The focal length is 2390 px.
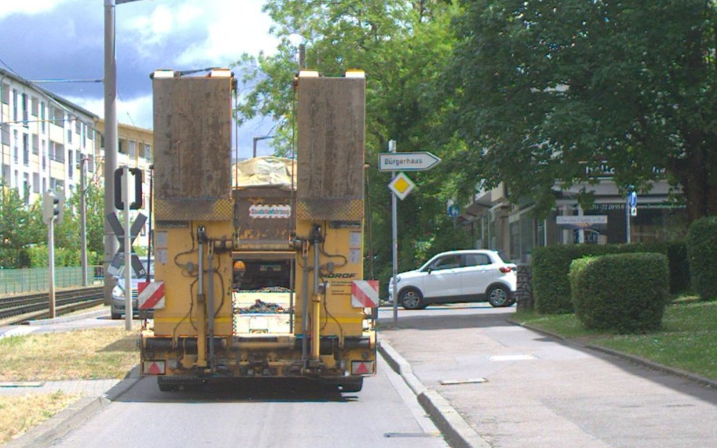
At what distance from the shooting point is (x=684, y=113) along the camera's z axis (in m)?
50.6

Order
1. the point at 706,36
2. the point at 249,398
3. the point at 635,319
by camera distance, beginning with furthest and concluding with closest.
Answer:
1. the point at 706,36
2. the point at 635,319
3. the point at 249,398

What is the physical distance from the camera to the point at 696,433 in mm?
18991

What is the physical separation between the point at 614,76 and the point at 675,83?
6.16 feet

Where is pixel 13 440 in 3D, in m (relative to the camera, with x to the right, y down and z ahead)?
(-2.74, 1.71, 18.84)

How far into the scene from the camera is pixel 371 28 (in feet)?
245

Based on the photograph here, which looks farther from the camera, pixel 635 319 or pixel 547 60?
pixel 547 60

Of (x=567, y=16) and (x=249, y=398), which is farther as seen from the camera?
(x=567, y=16)

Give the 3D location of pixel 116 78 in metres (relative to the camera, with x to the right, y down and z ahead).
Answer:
(-7.69, -4.57, 75.50)

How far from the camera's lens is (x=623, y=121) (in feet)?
162

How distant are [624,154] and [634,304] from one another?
18899mm

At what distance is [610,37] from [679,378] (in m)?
25.8

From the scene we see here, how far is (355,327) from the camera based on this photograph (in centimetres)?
2491

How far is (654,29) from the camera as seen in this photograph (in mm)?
49239

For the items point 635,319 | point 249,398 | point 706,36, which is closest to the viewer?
point 249,398

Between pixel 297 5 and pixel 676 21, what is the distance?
29.0m

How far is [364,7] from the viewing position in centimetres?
7279

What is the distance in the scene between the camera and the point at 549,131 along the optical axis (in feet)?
183

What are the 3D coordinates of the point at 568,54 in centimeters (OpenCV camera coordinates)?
(427, -343, 4896)

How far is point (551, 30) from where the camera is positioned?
4873 cm

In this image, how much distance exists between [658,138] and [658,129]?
8.65 ft

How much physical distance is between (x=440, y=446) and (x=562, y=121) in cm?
3108
